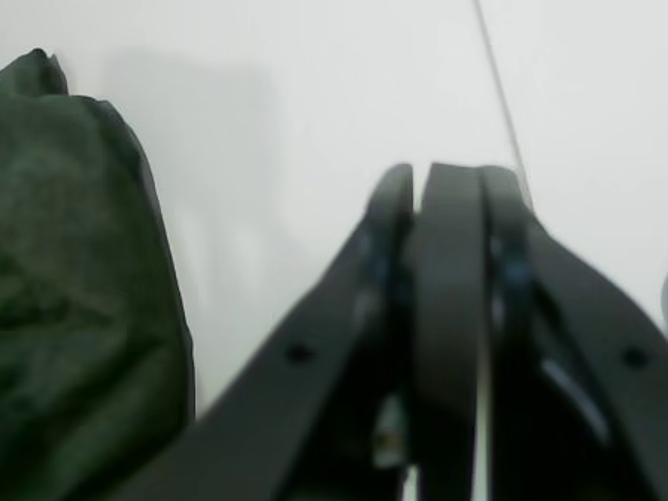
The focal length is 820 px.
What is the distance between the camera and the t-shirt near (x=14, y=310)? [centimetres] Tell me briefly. Estimated at 34.2 cm.
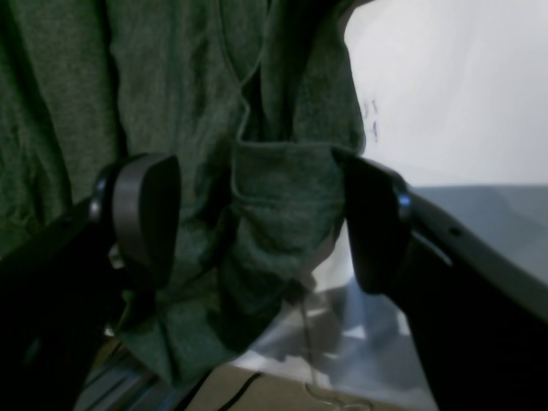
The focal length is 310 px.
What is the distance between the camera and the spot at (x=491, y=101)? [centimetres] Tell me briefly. Estimated at 9.6 cm.
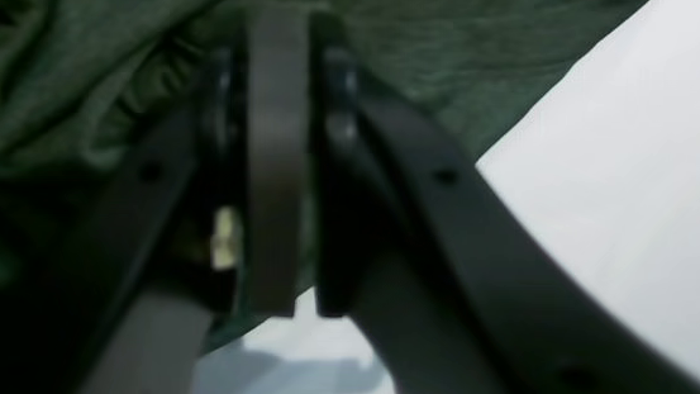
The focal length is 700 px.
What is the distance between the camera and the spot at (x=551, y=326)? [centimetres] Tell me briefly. Estimated at 6.4 cm.
